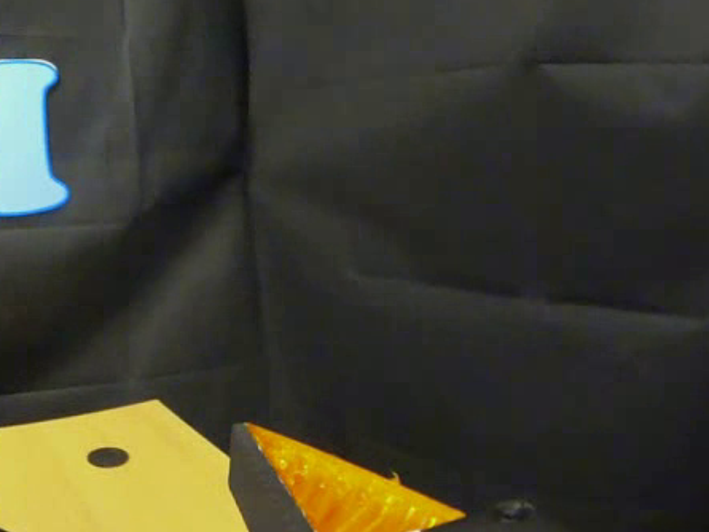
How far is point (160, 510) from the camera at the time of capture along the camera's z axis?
0.476 metres

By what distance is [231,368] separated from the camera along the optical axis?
3.474ft

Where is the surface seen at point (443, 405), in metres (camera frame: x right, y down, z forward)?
(0.160, 0.239, 0.810)

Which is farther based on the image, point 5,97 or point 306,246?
point 306,246

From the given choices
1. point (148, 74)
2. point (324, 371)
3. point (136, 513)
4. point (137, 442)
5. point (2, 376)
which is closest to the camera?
point (136, 513)

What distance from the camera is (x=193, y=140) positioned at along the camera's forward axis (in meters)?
0.921

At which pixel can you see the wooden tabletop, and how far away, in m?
(42, 494), 0.448 m

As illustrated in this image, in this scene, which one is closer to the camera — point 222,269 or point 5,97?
point 5,97

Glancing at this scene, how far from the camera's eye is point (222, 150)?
0.973 meters

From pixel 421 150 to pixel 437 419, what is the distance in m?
0.462

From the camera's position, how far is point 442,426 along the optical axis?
81.3cm

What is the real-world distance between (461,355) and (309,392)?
352mm

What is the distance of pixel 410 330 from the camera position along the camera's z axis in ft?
2.770

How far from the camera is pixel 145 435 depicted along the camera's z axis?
63.0cm

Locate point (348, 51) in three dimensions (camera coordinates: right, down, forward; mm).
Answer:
(19, -404, 849)

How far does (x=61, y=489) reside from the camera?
46.7 centimetres

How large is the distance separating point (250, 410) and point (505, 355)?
1.999 ft

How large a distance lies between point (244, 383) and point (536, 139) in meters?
0.782
